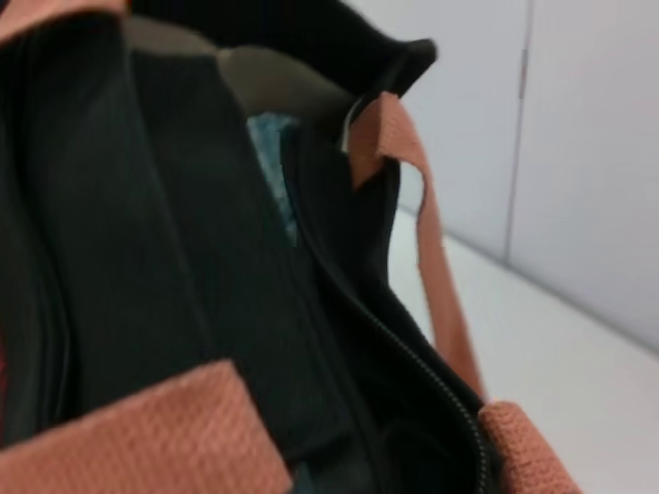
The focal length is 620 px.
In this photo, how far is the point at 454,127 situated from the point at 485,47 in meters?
0.095

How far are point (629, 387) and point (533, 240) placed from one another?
0.176m

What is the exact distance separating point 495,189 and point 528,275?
0.308 ft

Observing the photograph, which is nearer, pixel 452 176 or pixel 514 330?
pixel 514 330

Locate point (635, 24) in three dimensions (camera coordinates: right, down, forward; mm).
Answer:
(220, -165, 462)

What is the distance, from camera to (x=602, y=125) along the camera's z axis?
1.665ft

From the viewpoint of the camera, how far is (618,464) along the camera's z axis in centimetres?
41.4

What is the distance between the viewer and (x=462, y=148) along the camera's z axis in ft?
2.225

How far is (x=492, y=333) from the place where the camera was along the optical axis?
54.9 centimetres

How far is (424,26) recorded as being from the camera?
2.259 ft

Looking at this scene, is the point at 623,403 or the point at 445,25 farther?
the point at 445,25

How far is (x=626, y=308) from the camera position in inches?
21.01

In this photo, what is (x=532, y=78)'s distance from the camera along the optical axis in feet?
1.844

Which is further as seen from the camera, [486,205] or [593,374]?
[486,205]

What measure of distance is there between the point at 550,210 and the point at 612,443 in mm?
227

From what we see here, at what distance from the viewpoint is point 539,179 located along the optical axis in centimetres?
58.6

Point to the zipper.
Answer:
[439, 382]

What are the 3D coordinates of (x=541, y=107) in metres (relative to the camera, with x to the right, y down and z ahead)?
(0.183, -0.126, 0.562)
